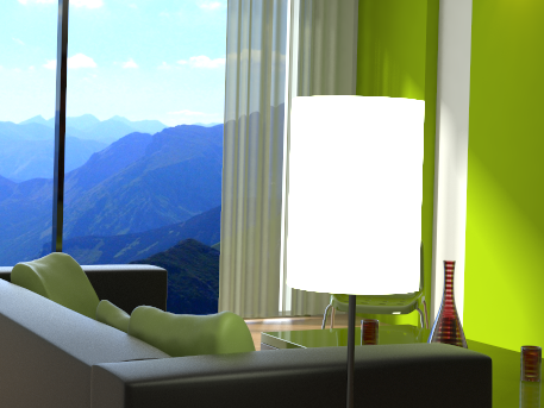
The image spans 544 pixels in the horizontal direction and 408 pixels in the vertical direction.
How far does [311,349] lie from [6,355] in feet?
3.54

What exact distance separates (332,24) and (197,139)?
5.88 m

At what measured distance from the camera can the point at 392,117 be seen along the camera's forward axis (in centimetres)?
211

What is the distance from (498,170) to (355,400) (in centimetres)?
413

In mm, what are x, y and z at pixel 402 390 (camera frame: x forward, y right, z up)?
(2616, 324, -462)

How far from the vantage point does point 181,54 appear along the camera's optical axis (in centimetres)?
1332

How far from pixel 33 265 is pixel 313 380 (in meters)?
2.13

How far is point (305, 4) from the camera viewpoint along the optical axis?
760 centimetres

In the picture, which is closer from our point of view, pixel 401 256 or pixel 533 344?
pixel 401 256

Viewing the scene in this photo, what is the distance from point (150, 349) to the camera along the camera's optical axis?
272 centimetres

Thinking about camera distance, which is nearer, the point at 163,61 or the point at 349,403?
the point at 349,403

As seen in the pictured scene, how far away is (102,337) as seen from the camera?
284cm

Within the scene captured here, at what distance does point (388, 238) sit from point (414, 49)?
5310 mm

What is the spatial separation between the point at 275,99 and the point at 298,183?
17.5ft

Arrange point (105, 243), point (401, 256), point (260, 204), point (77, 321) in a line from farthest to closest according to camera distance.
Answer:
1. point (105, 243)
2. point (260, 204)
3. point (77, 321)
4. point (401, 256)

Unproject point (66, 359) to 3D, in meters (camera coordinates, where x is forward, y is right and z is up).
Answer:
(2.72, -0.52, -0.40)

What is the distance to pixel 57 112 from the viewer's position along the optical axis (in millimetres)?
6993

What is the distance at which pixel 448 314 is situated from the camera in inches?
163

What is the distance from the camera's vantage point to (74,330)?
9.73 feet

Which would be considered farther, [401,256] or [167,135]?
[167,135]

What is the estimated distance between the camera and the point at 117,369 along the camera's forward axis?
2417 mm

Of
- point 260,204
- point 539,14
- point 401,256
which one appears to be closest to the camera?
point 401,256

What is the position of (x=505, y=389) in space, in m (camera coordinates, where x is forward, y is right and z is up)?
(3.66, 0.81, -0.64)
